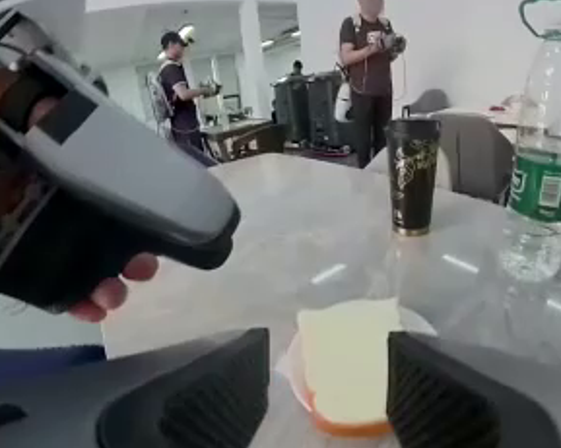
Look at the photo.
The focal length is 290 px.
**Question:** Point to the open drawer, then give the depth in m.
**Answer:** No open drawer visible.

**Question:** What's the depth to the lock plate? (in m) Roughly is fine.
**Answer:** Lock plate not found.

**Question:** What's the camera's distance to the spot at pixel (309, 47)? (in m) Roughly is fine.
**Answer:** About 3.77 m.

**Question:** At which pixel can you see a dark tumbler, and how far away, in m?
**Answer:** (414, 181), 0.40 m

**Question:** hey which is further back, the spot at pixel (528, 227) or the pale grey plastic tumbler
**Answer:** Not in view.

